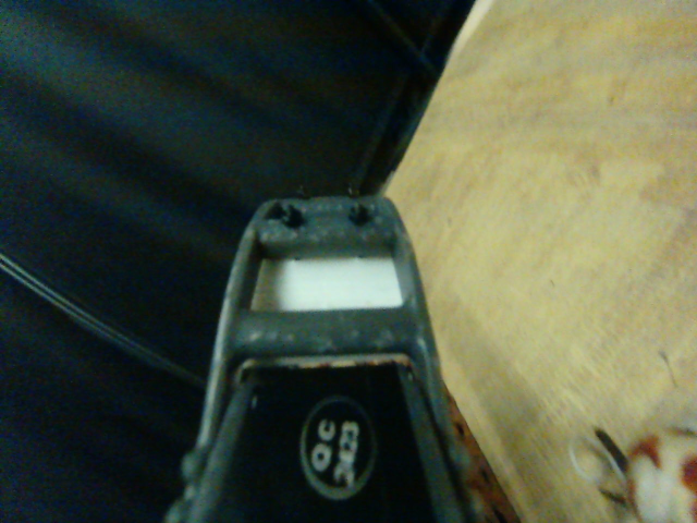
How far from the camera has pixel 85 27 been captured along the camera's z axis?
0.453m

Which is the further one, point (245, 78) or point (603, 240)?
point (245, 78)

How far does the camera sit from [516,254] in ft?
0.759

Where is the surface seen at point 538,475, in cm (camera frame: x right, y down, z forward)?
(11.2, 11.3, 16.3)

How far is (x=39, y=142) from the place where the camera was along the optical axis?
47.7cm

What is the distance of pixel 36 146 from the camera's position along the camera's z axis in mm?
478

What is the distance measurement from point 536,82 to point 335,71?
0.320 m

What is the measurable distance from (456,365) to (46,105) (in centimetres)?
59.4

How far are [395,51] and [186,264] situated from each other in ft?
1.602

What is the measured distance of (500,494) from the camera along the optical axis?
17.8 centimetres

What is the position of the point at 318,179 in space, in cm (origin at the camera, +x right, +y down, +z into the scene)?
(0.6, -11.1, 55.8)

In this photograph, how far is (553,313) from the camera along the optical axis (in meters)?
0.188

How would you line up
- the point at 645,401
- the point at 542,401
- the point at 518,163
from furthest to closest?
the point at 518,163, the point at 542,401, the point at 645,401

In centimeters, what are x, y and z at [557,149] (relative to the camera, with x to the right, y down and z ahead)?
(17.6, -6.9, 23.3)

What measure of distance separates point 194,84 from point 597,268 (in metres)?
0.522

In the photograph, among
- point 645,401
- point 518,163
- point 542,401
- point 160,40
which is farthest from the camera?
point 160,40

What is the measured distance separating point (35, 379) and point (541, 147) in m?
0.753

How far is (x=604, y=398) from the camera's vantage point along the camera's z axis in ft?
0.486

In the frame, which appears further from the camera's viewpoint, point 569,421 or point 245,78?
point 245,78

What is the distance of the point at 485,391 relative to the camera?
21.3 cm

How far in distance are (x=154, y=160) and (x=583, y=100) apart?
1.687 feet

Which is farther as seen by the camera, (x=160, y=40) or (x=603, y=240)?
(x=160, y=40)

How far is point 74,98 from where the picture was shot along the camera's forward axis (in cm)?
47.2
